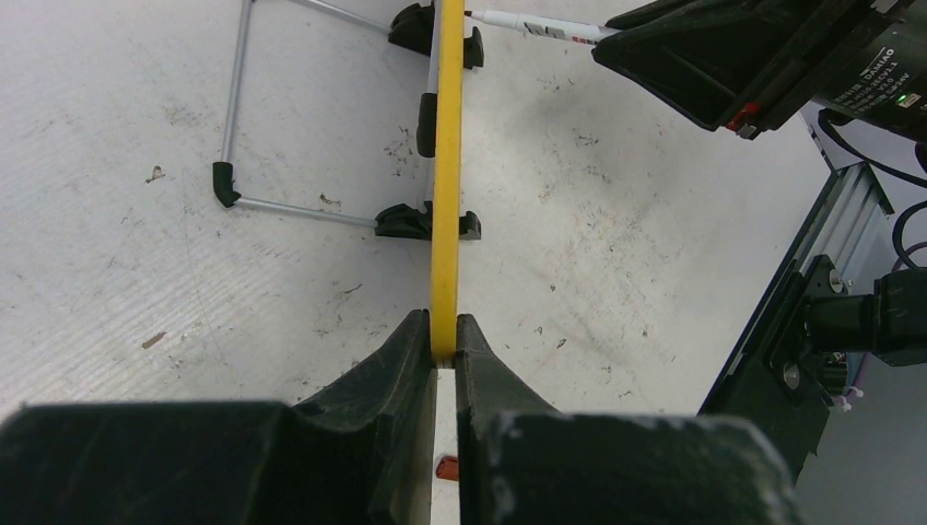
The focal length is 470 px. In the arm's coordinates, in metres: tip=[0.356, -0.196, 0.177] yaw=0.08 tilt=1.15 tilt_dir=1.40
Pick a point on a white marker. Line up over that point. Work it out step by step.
White marker: pixel (574, 32)
Going straight down, the gripper lands at: (326, 342)
Offset right in the picture ~ 0.102 m
Offset up in the picture ~ 0.173 m
Picture right, in the arm's axes = (cos(yaw), sin(yaw)) = (cos(0.08), sin(0.08)) = (0.997, 0.080)
Picture up, in the arm's axes = (-sin(yaw), cos(yaw)) = (-0.080, 0.997)
Move = offset right * picture right + offset up * picture up = 0.102 * (0.997, 0.080) + 0.173 * (-0.080, 0.997) = (0.088, 0.181) m
New position = tip + move = (0.356, -0.196) + (0.088, 0.181) = (0.444, -0.015) m
Length of the move = sqrt(0.088**2 + 0.181**2) = 0.201 m
Lined up before the move (within 0.02 m)? 0.201 >= 0.02, so no
